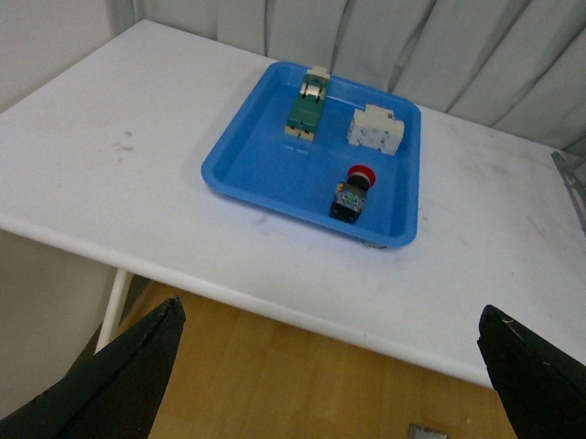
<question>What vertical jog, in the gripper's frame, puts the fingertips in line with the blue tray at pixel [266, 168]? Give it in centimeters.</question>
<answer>down 10.8 centimetres</answer>
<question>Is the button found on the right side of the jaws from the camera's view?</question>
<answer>yes</answer>
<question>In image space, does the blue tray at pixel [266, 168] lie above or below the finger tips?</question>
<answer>above</answer>
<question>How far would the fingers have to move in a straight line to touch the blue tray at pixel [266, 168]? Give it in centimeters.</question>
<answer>~39.5 centimetres</answer>
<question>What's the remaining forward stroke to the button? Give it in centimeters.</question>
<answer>~32.2 centimetres</answer>
